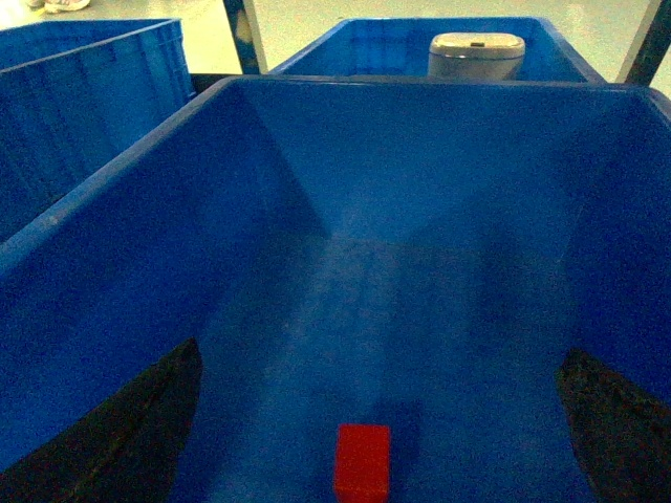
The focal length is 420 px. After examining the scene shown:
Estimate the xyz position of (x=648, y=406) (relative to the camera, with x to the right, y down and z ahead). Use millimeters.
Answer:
(57, 27, 77)

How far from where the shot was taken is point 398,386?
322 millimetres

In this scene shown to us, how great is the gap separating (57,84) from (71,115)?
0.043 meters

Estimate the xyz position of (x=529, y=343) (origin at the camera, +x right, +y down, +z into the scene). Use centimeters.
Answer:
(15.7, 7.0, 35.0)

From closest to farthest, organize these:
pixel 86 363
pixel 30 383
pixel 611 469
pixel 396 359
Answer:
1. pixel 611 469
2. pixel 30 383
3. pixel 86 363
4. pixel 396 359

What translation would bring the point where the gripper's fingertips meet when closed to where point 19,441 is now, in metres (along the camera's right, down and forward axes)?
(-0.158, 0.061, 0.090)

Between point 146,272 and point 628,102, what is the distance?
37.6 cm

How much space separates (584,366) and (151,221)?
26.1cm

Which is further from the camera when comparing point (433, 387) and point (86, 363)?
point (433, 387)

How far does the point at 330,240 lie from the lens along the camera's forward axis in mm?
460

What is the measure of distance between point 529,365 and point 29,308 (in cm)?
33.3

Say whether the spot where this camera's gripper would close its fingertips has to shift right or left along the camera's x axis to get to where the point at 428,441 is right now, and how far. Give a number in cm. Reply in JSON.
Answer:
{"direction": "right", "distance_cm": 5.0}

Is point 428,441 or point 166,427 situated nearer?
point 166,427

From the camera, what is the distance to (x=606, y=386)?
0.084 metres

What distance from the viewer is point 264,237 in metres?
0.451

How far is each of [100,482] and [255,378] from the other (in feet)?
0.907

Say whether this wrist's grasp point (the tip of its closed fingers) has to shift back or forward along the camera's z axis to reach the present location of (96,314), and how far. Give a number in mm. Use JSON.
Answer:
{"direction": "forward", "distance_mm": 131}

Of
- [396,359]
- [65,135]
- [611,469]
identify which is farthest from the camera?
[65,135]

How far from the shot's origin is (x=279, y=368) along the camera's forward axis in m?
0.340

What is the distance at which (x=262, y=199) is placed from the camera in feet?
1.416

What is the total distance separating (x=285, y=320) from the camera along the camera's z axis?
1.244ft

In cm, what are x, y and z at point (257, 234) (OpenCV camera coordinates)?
(-8.9, -2.7, 43.3)

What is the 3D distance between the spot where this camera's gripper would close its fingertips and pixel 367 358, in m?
0.250

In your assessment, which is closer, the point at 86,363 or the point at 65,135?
the point at 86,363

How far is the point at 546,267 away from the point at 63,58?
652 mm

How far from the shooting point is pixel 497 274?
410 mm

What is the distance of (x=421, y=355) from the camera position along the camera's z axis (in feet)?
1.128
